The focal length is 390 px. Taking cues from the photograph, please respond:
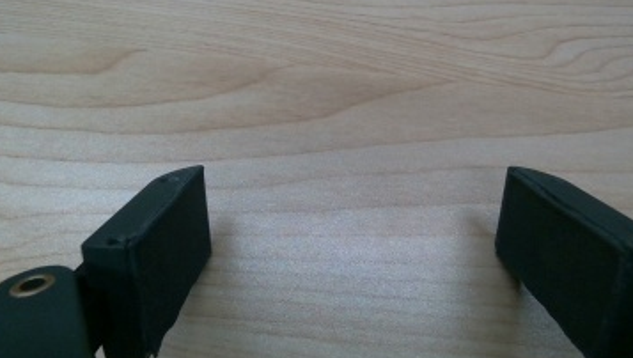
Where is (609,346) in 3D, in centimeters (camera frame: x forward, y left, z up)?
(6.2, -4.8, -2.7)

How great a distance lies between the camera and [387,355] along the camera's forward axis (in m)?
0.093

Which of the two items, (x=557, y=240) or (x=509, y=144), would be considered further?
(x=509, y=144)

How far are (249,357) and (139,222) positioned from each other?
0.153 feet

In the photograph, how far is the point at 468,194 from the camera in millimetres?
112

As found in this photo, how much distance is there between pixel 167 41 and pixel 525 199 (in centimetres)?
12.7

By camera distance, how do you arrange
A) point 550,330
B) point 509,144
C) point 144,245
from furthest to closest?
point 509,144 → point 550,330 → point 144,245

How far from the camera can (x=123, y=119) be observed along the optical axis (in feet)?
0.408

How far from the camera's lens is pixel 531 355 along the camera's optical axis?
9.3cm

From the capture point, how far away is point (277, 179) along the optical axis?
11.4cm

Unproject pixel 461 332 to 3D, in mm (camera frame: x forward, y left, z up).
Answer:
(95, -36, -38)

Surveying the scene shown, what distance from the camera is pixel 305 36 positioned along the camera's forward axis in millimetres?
140

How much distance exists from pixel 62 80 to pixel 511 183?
14.3cm

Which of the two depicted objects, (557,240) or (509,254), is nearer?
(557,240)

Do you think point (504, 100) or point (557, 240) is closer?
point (557, 240)

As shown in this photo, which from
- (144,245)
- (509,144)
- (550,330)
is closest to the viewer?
(144,245)

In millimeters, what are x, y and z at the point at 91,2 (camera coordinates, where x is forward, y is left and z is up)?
(150, 89, 70)

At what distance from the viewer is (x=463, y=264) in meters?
0.103

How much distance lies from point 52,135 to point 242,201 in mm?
66

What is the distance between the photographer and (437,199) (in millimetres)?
111

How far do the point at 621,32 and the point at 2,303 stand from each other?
195 millimetres

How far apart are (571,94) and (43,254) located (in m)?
0.169

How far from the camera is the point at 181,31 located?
0.466ft
